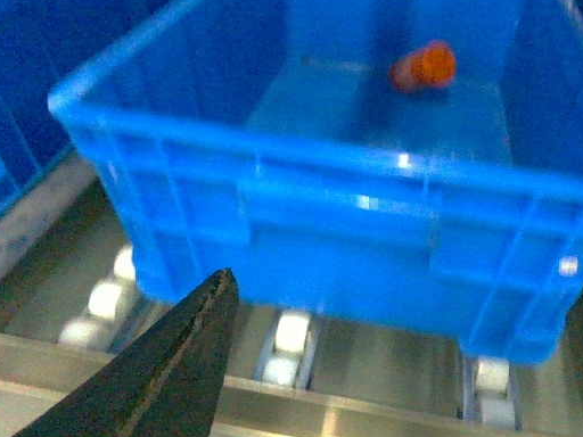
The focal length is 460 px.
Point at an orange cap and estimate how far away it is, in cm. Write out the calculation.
Location: (425, 67)
Opposite edges: (395, 87), (454, 55)
Size in pixels = √((454 − 395)² + (87 − 55)²) = 67 px
Real size ≈ 8.5 cm
Depth = focal length × real size / size in pixels = 460 × 8.5 / 67 = 58.4 cm
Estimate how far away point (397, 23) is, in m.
0.578
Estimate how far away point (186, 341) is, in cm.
7.6
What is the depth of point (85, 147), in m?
0.245
